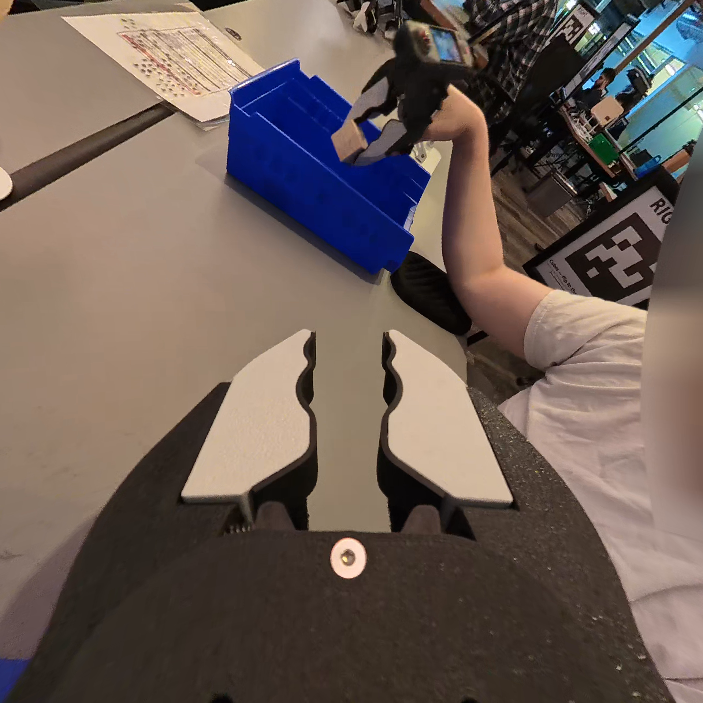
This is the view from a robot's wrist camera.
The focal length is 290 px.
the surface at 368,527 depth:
12.2 inches.
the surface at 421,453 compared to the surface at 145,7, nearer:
The surface at 421,453.
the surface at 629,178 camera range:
147.4 inches.
